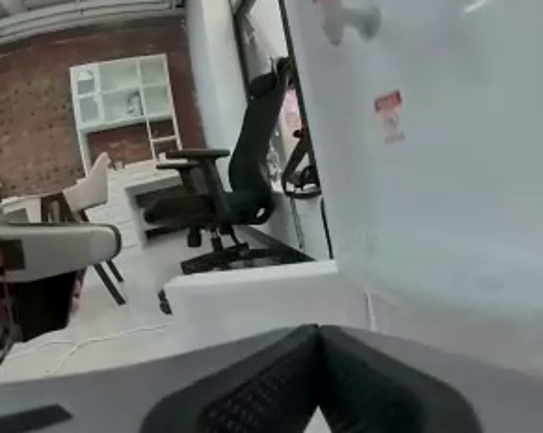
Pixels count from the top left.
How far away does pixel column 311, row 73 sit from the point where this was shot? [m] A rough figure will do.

About 0.25 metres from the camera.

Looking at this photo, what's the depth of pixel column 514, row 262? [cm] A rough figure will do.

14 centimetres or so.

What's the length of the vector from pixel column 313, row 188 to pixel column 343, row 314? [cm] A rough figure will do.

~75 centimetres

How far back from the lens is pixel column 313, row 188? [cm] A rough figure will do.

Pixel column 313, row 188 sits about 107 centimetres away.

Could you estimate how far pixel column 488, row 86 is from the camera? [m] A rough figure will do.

0.12 metres from the camera.

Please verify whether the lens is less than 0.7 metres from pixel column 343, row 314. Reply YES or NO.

YES.

